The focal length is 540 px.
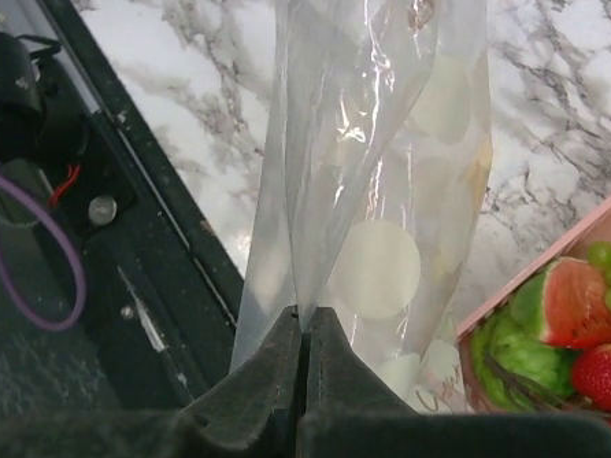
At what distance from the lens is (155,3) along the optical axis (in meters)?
0.560

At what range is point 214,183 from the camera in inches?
19.75

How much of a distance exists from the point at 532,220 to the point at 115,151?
1.282 feet

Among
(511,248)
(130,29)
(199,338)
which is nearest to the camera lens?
(511,248)

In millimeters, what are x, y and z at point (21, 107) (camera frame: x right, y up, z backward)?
(-225, 96, -440)

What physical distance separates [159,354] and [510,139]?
35.4cm

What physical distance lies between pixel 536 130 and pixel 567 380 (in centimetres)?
20.4

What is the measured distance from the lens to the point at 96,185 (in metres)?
0.532

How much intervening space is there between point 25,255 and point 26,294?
39 millimetres

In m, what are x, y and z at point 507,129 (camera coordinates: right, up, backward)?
(0.166, 0.082, -0.434)

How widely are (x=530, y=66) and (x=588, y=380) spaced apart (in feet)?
0.872

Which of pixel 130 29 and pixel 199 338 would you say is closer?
pixel 199 338

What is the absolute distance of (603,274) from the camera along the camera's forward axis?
1.145 feet

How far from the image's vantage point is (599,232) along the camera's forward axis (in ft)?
1.293

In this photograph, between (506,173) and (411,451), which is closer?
(411,451)

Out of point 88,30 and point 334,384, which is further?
point 88,30

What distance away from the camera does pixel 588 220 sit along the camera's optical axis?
326mm

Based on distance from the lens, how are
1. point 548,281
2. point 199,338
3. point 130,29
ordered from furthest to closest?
1. point 130,29
2. point 199,338
3. point 548,281

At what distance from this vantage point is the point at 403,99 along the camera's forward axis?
0.165 m

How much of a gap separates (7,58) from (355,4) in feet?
1.230

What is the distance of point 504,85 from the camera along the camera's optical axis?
441 millimetres

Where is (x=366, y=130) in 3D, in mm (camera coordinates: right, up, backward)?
(19, 31, -170)

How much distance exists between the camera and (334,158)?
0.581 ft
